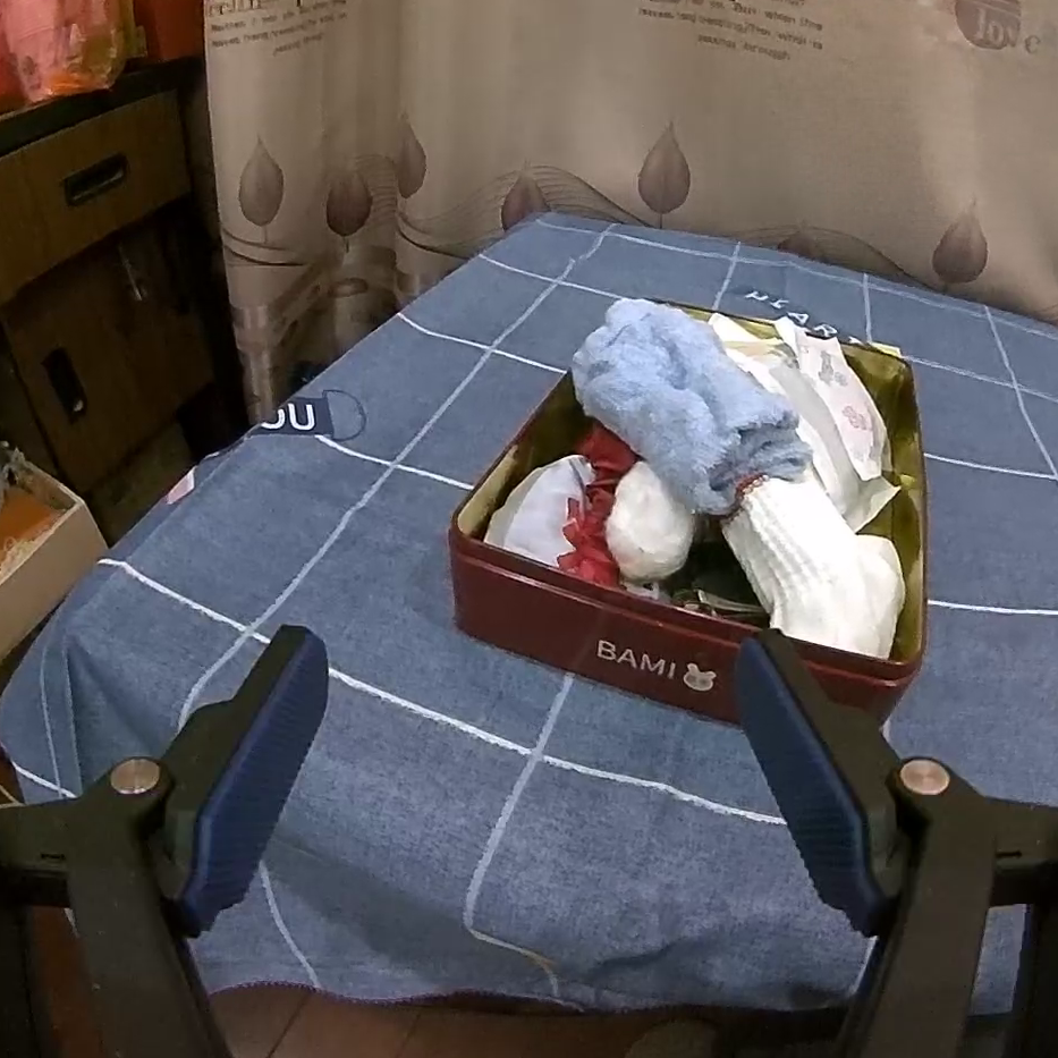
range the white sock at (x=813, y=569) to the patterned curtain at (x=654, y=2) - 0.529 meters
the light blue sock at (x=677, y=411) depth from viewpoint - 0.260 meters
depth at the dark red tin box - 0.234 meters
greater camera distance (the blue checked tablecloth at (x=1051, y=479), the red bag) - the red bag
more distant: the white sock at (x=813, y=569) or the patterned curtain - the patterned curtain
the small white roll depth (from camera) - 0.259 meters
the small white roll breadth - 0.037 meters
